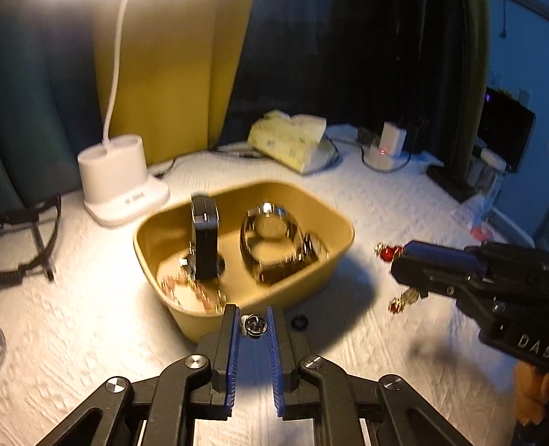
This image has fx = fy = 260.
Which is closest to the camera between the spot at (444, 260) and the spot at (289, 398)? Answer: the spot at (289, 398)
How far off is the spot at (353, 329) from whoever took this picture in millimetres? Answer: 194 millimetres
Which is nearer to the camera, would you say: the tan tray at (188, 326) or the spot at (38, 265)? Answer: the tan tray at (188, 326)
